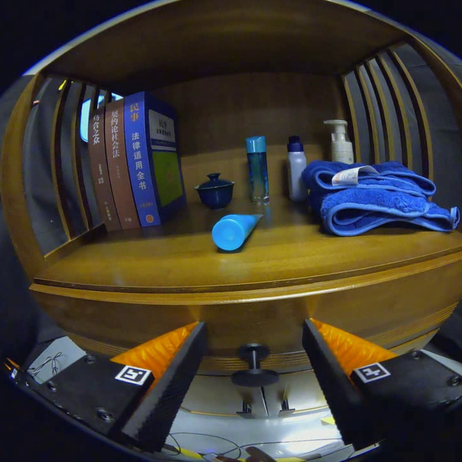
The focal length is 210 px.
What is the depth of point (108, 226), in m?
0.310
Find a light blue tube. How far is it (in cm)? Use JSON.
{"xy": [233, 226], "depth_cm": 18.6}
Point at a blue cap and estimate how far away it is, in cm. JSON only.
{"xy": [256, 142], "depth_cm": 32.4}
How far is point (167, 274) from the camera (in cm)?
15.8
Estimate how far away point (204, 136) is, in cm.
40.8
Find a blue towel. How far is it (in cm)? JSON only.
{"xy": [396, 178], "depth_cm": 18.9}
